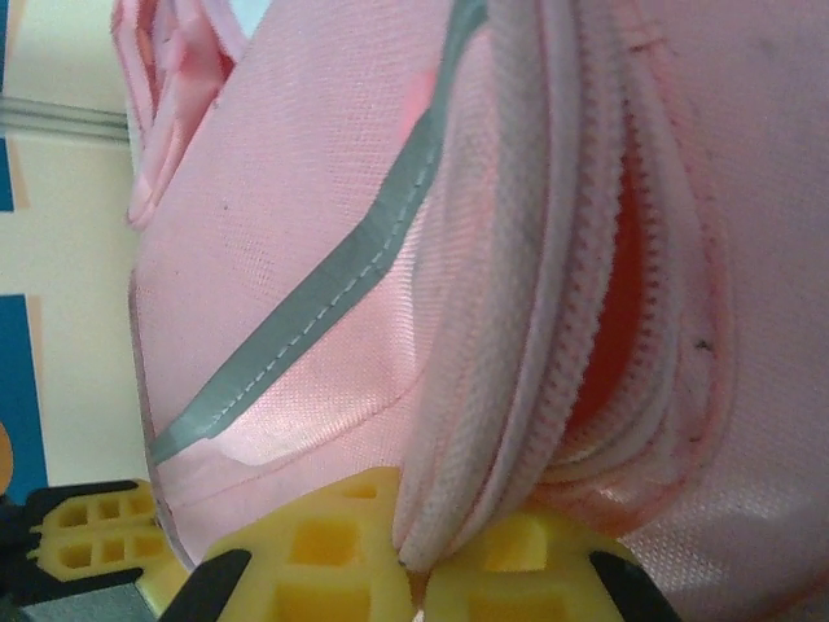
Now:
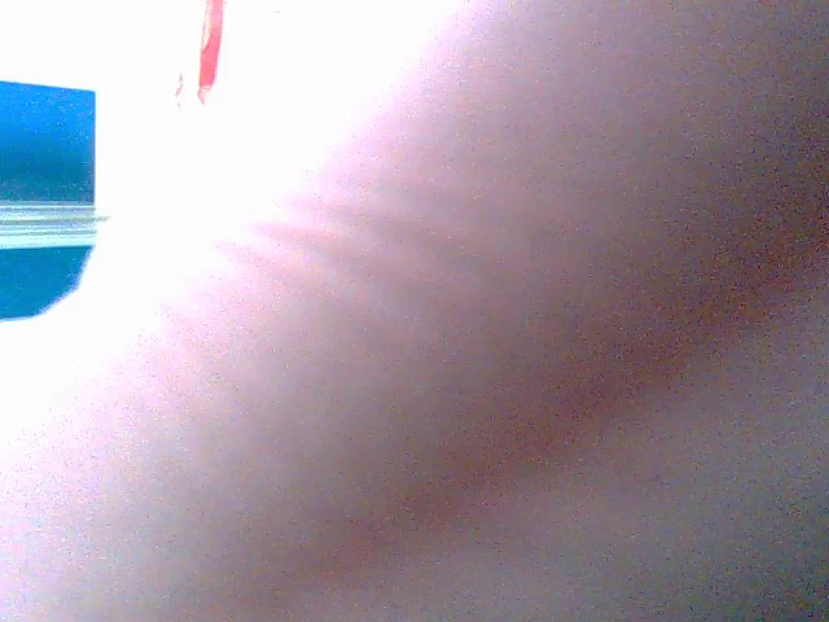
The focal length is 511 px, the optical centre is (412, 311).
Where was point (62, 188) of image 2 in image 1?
out of view
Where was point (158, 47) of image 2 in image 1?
out of view
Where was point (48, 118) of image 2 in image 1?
out of view
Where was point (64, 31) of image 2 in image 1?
out of view
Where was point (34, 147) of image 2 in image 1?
out of view
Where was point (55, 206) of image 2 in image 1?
out of view
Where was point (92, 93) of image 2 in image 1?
out of view
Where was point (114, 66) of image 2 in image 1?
out of view
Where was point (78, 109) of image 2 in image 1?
out of view
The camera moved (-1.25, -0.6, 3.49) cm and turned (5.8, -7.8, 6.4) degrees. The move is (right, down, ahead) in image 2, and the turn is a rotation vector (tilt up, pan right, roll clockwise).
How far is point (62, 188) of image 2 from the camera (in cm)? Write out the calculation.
In image 1: out of view, so can't triangulate
Depth ≈ 62.9 cm
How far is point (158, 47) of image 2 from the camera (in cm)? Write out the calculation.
In image 1: out of view, so can't triangulate
Depth ≈ 44.7 cm
